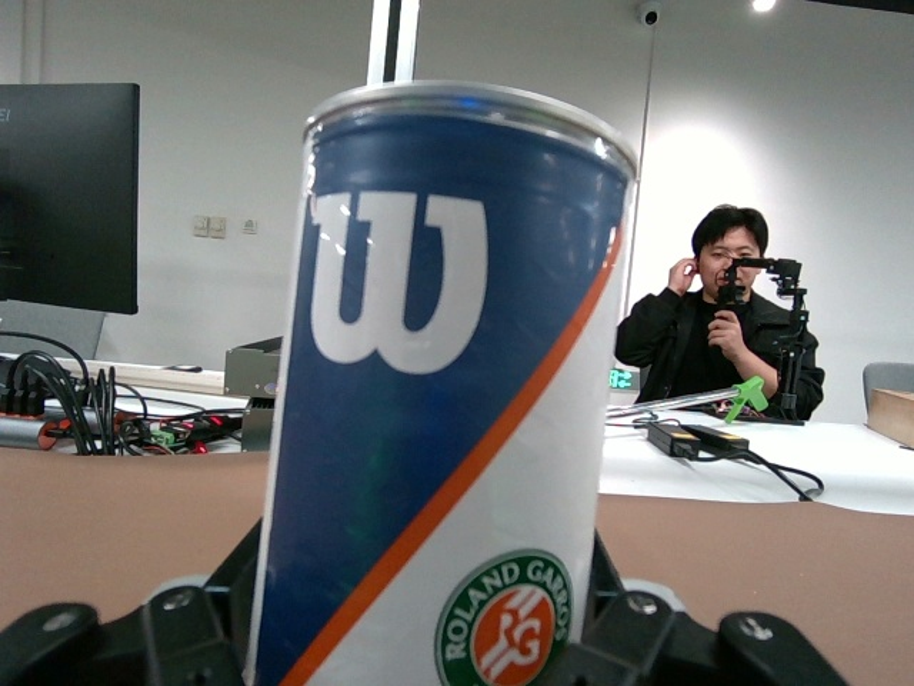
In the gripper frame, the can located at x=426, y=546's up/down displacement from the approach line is 0.04 m up.
